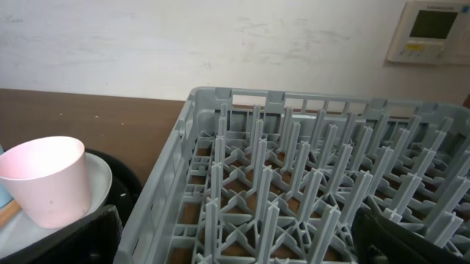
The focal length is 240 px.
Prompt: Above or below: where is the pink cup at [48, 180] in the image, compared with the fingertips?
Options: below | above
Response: above

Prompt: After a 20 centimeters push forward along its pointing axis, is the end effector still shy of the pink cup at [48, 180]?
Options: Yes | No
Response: No

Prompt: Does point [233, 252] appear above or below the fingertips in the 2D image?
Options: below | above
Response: below

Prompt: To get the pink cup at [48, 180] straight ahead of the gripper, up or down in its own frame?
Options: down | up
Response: down

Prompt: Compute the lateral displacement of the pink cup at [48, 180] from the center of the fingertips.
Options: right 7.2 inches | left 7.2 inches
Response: left 7.2 inches

